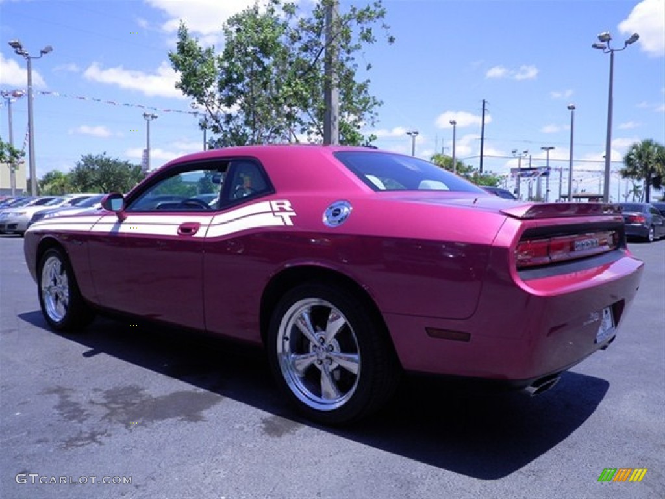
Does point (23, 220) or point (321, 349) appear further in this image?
point (23, 220)

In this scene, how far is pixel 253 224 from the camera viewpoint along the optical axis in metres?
3.42

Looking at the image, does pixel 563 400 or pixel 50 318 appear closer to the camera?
pixel 563 400

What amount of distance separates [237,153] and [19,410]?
2.07 m

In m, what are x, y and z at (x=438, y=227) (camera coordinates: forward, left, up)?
(2.69, -0.49, 0.10)

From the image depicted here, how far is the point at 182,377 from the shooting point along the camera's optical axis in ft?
13.3

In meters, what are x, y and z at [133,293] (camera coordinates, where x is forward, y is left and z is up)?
(4.28, 1.48, -0.33)

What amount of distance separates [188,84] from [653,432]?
1055 cm

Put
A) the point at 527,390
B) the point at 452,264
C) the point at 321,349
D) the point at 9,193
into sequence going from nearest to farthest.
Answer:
1. the point at 452,264
2. the point at 321,349
3. the point at 527,390
4. the point at 9,193

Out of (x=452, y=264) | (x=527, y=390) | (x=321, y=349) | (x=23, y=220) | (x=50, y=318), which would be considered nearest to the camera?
(x=452, y=264)

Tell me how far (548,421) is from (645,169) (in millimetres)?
43732

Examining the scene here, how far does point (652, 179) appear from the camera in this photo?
41188mm

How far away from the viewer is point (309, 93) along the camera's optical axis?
11594 mm

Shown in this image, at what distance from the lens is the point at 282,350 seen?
3344mm

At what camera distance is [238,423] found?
3.23 meters

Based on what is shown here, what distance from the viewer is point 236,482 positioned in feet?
8.43

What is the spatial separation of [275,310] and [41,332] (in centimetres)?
306

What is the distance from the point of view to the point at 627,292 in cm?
328

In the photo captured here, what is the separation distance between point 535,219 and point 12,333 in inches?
187

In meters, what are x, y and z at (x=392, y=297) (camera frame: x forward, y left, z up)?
(2.79, -0.29, -0.23)

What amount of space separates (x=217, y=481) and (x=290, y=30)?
35.6 feet

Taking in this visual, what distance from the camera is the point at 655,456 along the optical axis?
113 inches
